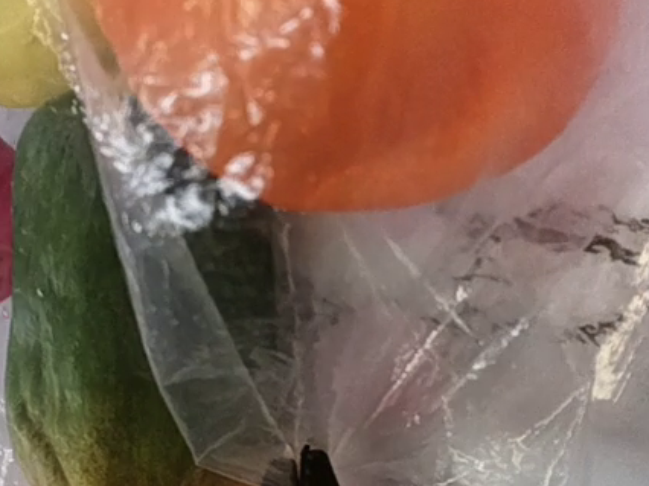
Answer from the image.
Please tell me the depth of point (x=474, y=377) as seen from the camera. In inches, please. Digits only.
3.7
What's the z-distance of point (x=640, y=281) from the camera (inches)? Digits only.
2.9
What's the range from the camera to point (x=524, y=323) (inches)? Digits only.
3.4
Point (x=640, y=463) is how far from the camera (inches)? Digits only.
2.8
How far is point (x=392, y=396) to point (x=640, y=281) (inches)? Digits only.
2.2
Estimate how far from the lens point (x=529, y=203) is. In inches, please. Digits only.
3.4
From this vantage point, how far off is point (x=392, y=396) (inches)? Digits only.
4.2
